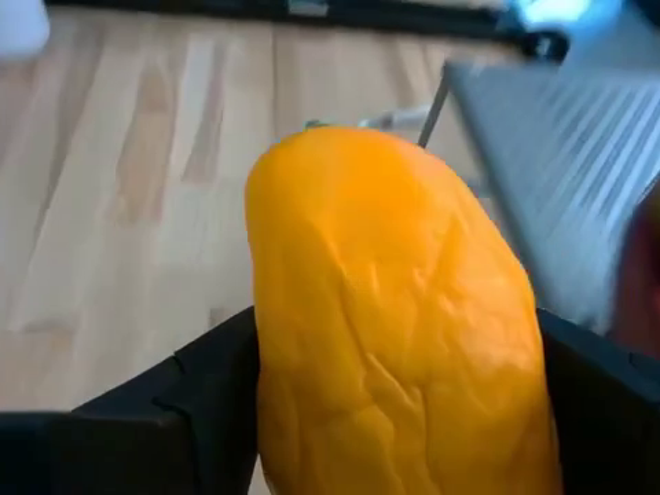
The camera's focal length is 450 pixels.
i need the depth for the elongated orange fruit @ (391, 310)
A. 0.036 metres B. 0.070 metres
B. 0.070 metres
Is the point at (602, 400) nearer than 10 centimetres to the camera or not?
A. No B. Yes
B. Yes
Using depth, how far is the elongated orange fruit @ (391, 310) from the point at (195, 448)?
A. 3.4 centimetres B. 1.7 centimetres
A. 3.4 centimetres
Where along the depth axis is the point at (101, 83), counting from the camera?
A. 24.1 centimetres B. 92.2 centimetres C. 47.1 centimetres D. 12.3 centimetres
C. 47.1 centimetres
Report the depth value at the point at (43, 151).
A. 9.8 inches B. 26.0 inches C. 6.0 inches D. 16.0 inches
D. 16.0 inches
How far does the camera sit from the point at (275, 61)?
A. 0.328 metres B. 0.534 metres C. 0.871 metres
B. 0.534 metres
